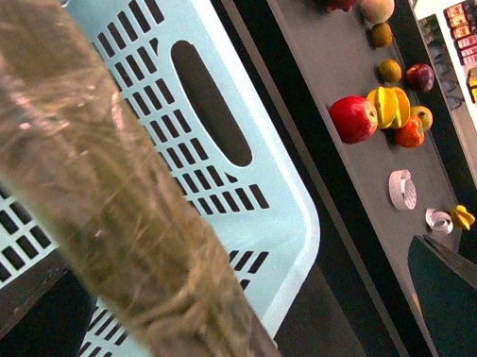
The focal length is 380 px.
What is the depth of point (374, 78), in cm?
101.2
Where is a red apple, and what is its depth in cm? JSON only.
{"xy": [353, 113], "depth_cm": 73.3}
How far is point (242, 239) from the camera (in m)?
0.338
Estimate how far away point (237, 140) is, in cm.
30.3
